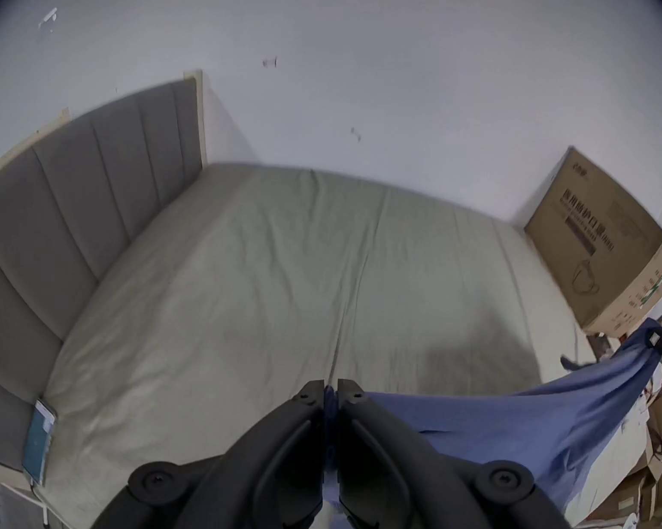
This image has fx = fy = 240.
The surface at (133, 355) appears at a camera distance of 314 millimeters.
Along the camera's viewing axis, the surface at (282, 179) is 801 millimeters out.
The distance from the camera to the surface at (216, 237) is 548 millimeters.
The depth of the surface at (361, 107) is 728 millimeters.
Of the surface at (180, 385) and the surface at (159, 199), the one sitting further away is the surface at (159, 199).
